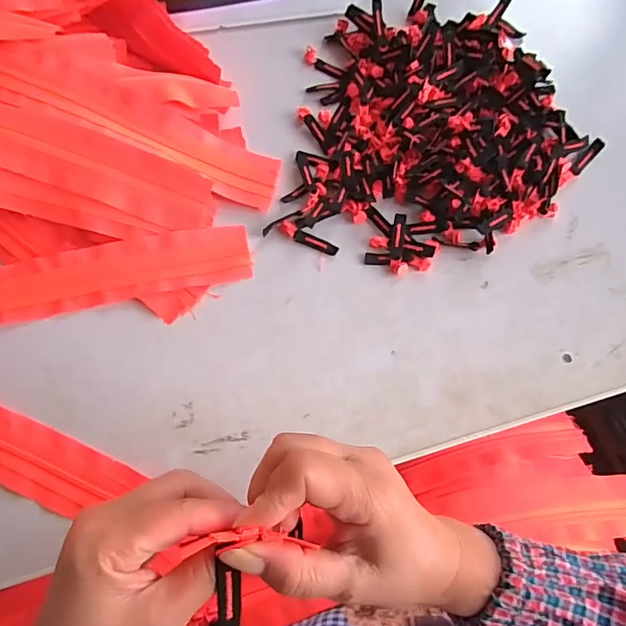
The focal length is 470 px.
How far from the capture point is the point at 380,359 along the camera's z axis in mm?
439

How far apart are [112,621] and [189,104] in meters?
0.478

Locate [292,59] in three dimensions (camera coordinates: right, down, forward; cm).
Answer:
(-2.6, -28.7, 57.7)

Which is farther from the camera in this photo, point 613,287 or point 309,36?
point 309,36

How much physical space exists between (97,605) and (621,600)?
264mm

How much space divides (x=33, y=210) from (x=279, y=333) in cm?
26.9

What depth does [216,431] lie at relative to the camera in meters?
0.417

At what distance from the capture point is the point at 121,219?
1.547 feet

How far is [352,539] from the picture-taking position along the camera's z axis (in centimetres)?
20.8

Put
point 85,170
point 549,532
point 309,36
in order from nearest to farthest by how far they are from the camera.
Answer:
1. point 549,532
2. point 85,170
3. point 309,36

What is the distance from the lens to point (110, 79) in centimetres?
49.2

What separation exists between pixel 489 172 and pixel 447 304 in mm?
145

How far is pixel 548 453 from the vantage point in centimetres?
44.9

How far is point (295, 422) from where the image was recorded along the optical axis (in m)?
0.422

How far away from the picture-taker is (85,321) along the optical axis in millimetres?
457

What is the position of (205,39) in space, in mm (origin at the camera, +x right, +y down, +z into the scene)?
(-128, -317, 589)

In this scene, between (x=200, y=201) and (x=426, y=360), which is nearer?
(x=426, y=360)

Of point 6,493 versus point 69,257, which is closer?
point 6,493

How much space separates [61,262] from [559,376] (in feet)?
1.636

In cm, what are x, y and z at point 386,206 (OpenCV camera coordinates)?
(7.3, -10.4, 48.9)

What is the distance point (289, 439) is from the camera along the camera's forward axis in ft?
0.698

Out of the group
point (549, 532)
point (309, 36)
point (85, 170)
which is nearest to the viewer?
point (549, 532)

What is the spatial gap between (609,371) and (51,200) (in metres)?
0.547
